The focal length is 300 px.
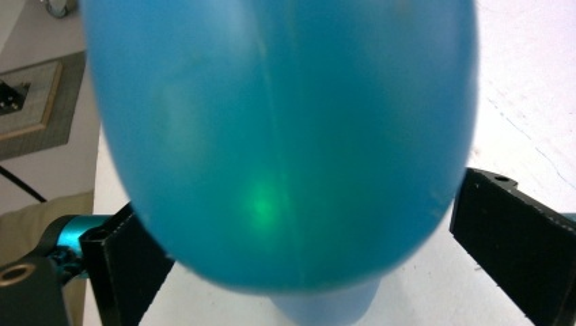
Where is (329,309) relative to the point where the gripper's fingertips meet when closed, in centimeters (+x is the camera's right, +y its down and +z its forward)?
(1.2, 6.5, 3.6)

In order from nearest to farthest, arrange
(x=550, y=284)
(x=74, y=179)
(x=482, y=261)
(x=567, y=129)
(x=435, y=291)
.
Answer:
(x=550, y=284) < (x=482, y=261) < (x=435, y=291) < (x=567, y=129) < (x=74, y=179)

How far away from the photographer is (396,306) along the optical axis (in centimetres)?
15.0

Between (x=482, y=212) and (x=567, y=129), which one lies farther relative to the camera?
(x=567, y=129)

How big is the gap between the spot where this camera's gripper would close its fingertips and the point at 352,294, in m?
0.076

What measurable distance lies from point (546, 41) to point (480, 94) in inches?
3.15

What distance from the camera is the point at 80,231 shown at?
0.069m

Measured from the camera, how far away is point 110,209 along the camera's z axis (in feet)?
0.670

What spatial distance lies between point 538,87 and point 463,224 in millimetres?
181

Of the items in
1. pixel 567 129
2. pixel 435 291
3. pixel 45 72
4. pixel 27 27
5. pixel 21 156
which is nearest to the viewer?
pixel 435 291

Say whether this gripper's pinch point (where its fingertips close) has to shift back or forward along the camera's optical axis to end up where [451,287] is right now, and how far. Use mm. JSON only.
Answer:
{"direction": "forward", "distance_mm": 39}

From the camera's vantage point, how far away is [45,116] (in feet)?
4.011

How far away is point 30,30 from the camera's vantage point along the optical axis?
1.636m

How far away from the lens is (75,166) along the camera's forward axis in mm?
1085

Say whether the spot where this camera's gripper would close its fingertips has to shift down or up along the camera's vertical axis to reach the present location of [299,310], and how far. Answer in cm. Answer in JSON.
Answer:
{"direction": "down", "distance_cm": 6.8}

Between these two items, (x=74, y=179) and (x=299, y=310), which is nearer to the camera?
(x=299, y=310)

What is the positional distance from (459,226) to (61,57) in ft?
6.178

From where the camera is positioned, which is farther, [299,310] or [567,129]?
[567,129]

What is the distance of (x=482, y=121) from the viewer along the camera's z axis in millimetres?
198

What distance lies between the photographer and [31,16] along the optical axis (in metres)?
1.715

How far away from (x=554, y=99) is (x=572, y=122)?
0.021 meters

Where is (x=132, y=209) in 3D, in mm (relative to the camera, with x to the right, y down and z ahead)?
(-40, 12, 76)

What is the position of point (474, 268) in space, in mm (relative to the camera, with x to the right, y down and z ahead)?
(99, 55, 154)

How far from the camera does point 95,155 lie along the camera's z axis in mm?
1098

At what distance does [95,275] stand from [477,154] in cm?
20.6

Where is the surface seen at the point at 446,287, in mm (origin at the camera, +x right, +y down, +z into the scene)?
(82, 64, 151)

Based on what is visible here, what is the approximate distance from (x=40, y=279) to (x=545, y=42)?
0.324 meters
